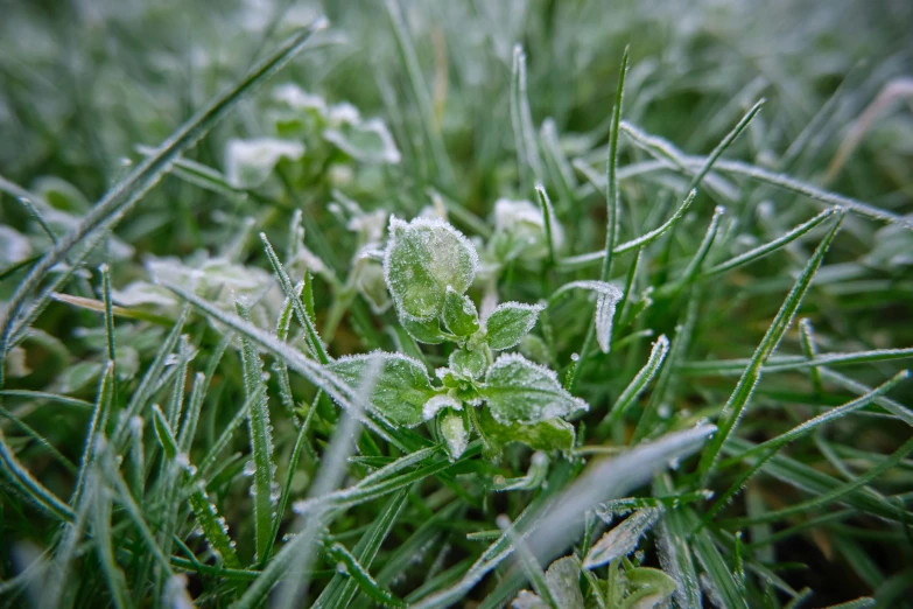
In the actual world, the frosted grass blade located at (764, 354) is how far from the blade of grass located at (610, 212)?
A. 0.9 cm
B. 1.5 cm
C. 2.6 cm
C
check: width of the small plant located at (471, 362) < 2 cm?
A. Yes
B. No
B
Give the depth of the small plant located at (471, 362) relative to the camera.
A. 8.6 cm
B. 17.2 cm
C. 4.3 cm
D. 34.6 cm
A
